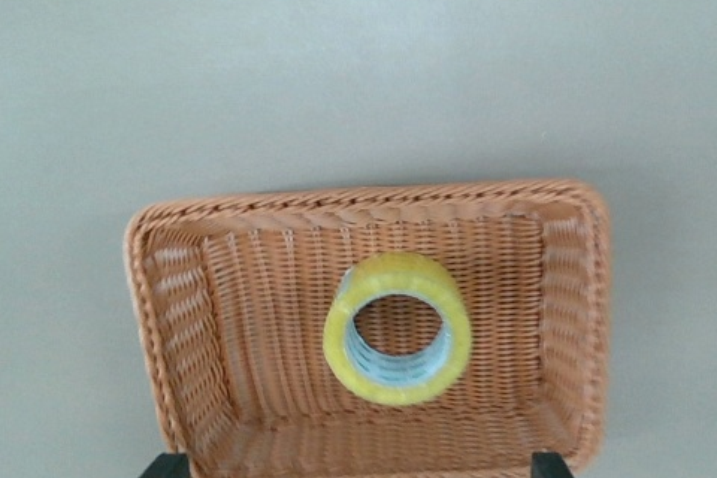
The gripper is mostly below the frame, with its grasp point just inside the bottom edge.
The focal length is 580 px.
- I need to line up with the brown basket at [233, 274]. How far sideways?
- left 12.4 cm
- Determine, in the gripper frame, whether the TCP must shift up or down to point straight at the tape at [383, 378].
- down
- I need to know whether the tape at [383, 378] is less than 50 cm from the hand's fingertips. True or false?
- true
